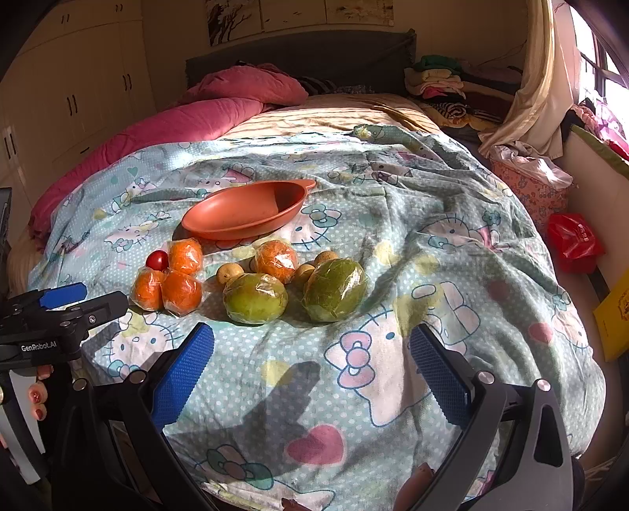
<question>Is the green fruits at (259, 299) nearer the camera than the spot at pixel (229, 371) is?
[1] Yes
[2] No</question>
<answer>2</answer>
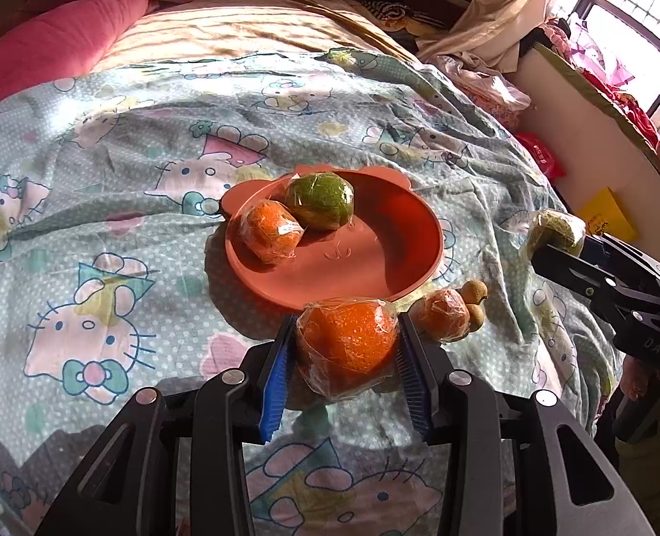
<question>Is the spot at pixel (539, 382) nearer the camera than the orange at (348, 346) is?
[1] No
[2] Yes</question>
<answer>1</answer>
